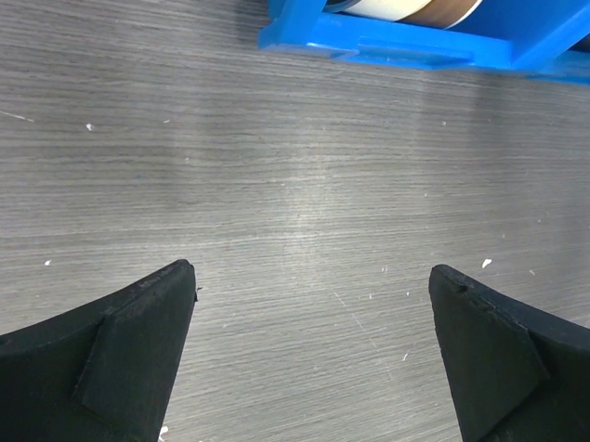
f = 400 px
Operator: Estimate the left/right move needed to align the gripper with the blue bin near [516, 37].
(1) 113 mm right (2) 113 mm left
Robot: (1)
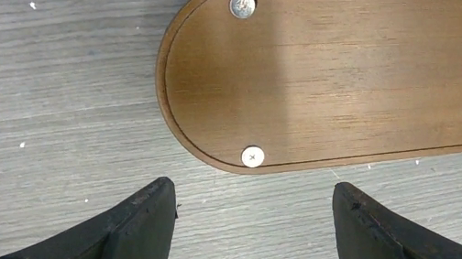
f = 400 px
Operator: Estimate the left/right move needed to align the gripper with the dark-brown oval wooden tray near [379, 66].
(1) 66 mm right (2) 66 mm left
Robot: (1)
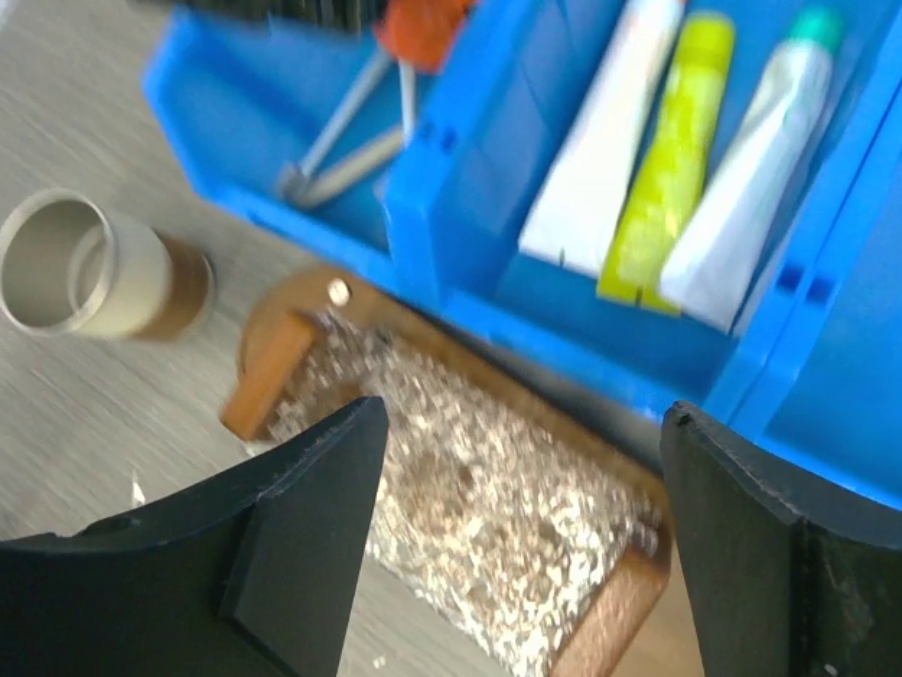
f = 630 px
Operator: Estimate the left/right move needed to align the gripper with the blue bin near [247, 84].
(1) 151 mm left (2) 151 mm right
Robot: (1)
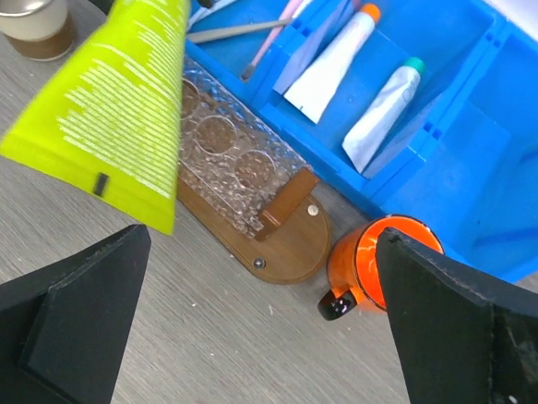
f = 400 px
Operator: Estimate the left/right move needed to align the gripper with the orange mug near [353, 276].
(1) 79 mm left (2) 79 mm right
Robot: (2)
